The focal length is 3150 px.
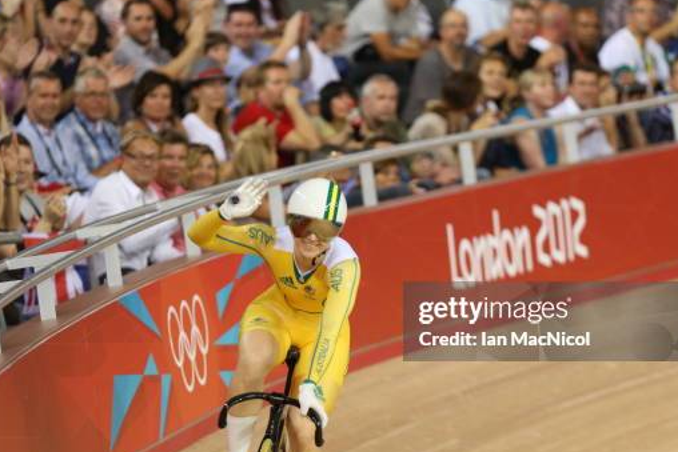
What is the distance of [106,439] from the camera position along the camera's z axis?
14.1 metres

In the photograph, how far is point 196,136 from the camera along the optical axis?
19.3 m

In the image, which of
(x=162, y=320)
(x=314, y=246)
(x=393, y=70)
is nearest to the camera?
(x=314, y=246)

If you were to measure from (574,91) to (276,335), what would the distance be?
10.6 m

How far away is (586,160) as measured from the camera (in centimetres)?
2215

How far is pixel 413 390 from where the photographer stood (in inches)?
715

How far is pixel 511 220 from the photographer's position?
2097 cm

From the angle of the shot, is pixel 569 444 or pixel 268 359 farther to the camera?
pixel 569 444

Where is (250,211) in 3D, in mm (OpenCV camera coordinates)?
(-343, -57, 12179)

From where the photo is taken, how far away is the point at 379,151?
61.0ft

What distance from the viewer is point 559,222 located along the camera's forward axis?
853 inches

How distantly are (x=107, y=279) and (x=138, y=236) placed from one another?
1.20 m

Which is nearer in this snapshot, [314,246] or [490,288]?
[314,246]

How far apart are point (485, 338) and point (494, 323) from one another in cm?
25

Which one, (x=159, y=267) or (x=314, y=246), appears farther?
(x=159, y=267)

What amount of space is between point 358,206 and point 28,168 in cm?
358

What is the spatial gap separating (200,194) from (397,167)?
3.66 metres

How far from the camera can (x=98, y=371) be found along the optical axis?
14.0 m

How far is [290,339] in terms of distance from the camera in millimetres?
12882

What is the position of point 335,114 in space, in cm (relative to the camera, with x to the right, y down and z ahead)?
(-2, -73, 2059)

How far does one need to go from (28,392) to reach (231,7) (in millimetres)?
8714

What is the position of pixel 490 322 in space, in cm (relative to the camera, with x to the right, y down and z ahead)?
(99, 63, 2055)

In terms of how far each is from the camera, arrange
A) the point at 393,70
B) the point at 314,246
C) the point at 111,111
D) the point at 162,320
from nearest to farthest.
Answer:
the point at 314,246 < the point at 162,320 < the point at 111,111 < the point at 393,70
